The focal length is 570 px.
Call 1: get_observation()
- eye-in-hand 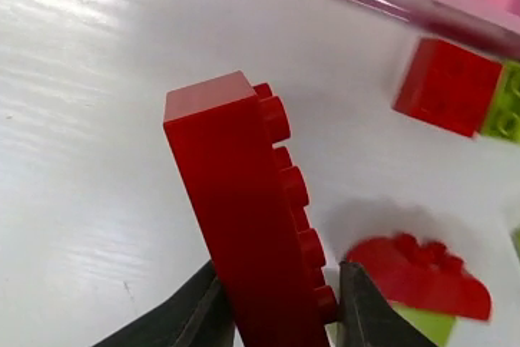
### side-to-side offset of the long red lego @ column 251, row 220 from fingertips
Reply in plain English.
Something like 4 mm to the left.

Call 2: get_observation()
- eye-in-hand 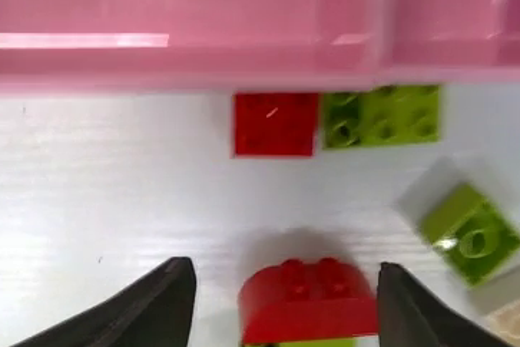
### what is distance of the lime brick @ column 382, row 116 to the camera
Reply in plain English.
The depth is 213 mm.

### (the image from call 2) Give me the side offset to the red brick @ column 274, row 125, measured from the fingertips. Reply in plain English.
My estimate is 4 mm to the left.

